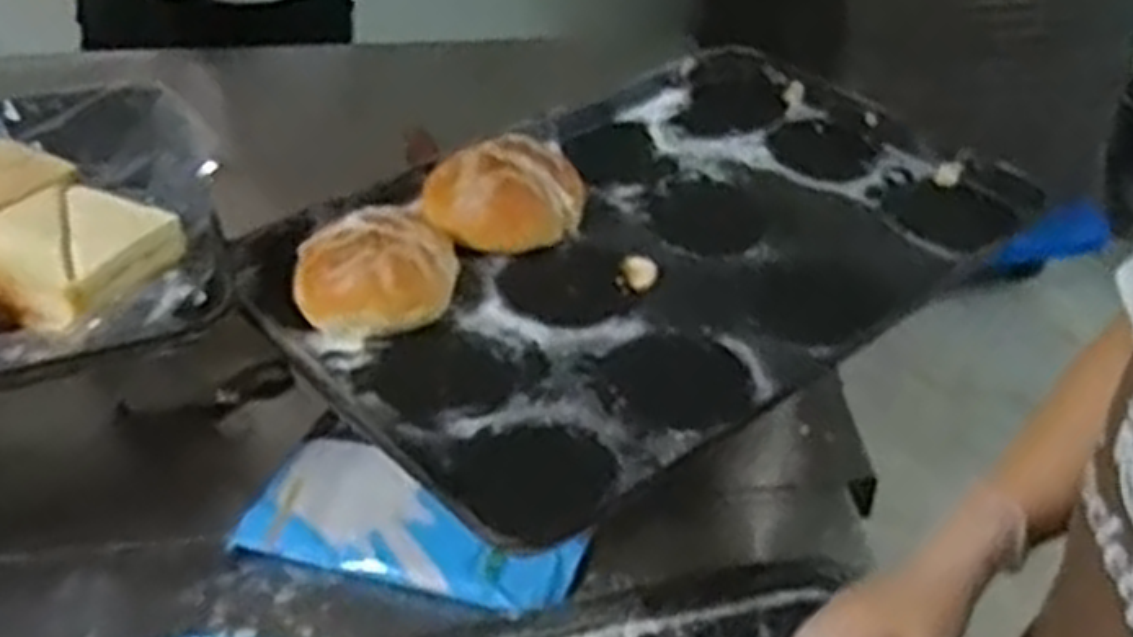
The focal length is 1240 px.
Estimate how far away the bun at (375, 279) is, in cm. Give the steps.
Endpoints: (293, 271), (459, 271)
Actual size ≈ 12.5 cm
Size in pixels = 459 - 293 = 166 px
Depth = focal length * actual size / size in pixels = 1240 * 12.5 / 166 = 93.4 cm
